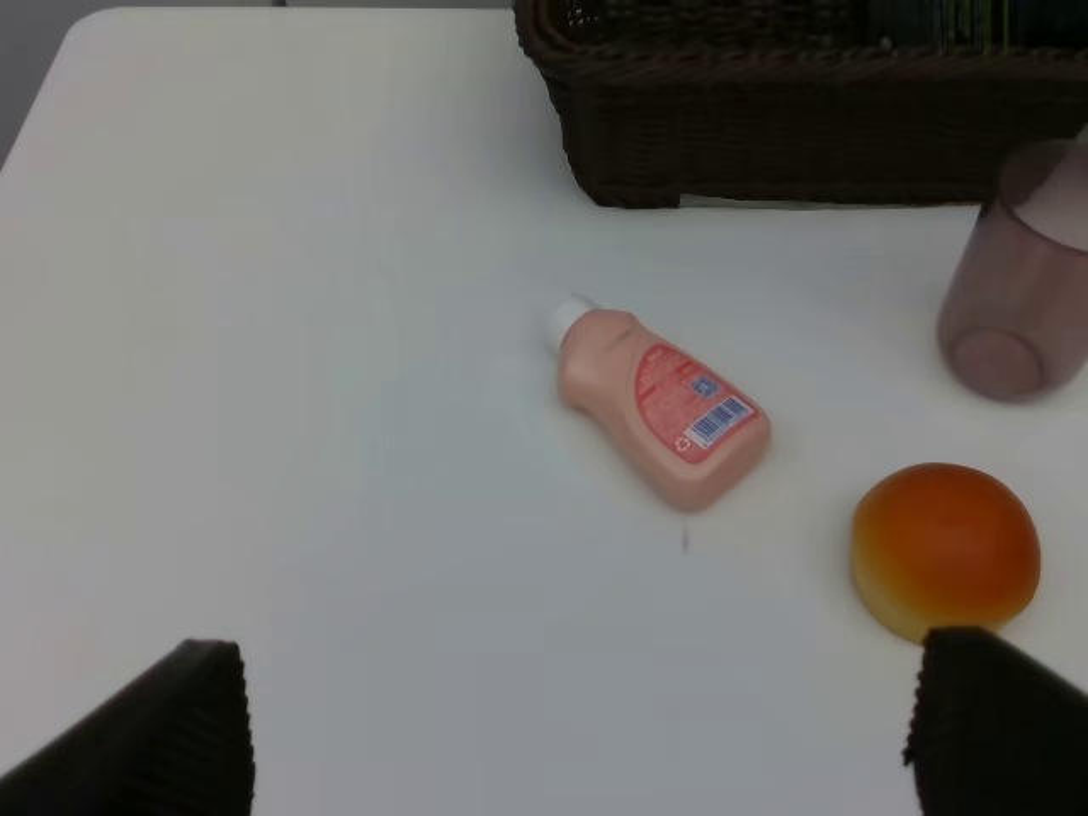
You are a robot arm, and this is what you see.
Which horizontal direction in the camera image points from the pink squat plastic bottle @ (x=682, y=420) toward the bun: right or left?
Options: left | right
right
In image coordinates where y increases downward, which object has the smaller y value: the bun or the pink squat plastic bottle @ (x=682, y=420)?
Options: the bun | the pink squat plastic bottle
the pink squat plastic bottle
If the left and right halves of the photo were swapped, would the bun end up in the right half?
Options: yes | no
no
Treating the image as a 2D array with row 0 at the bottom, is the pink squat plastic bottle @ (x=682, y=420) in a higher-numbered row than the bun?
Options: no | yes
yes
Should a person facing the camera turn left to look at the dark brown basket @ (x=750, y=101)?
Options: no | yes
yes
